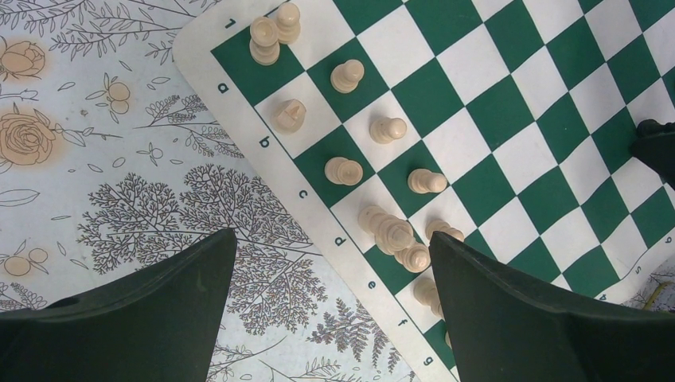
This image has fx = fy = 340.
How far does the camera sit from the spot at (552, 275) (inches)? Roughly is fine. 10 inches
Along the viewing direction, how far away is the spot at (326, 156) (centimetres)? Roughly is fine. 21 centimetres
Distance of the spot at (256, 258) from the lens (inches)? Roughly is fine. 8 inches
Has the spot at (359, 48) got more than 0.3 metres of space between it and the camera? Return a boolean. false
